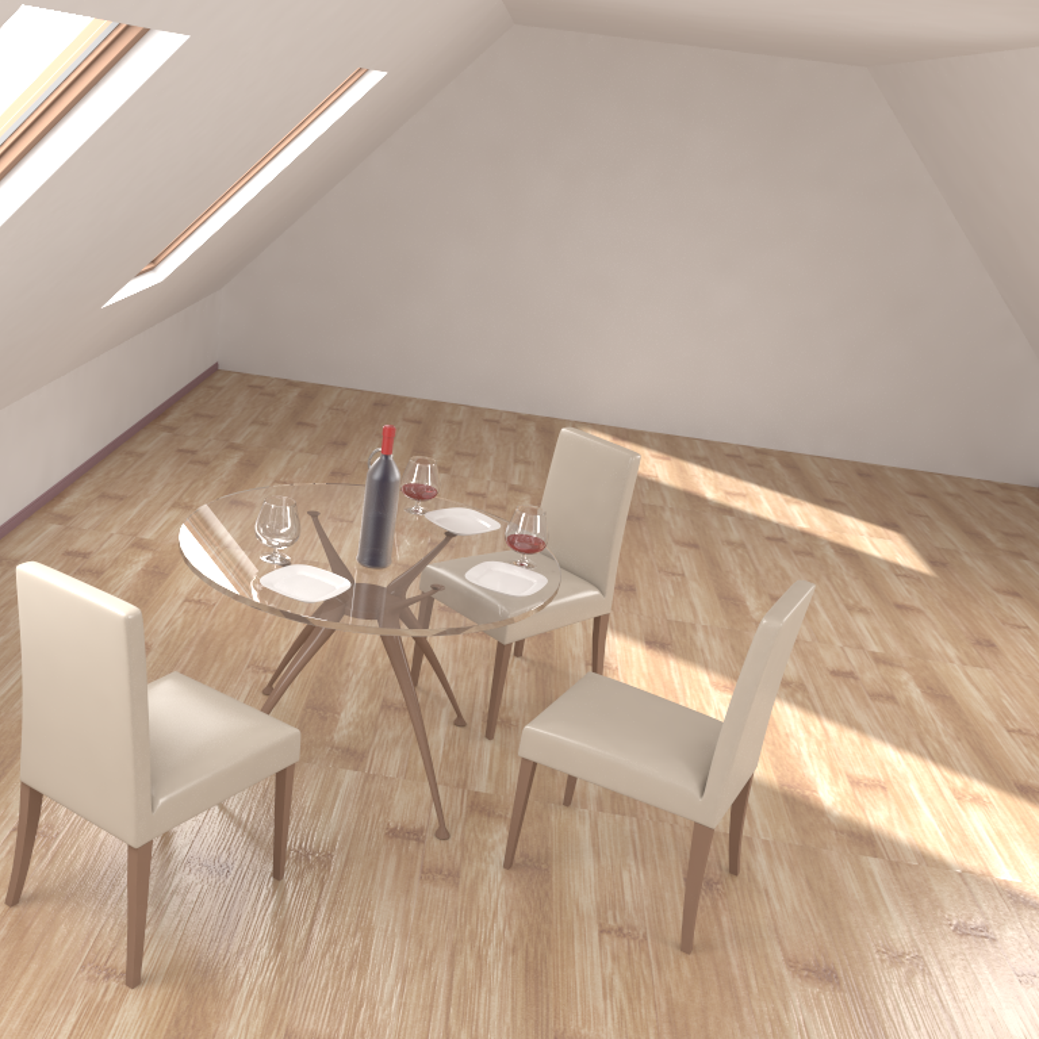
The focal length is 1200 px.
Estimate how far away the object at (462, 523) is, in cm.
405.2
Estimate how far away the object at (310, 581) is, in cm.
340.2
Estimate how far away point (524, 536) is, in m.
3.692
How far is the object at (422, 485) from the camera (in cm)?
411.9
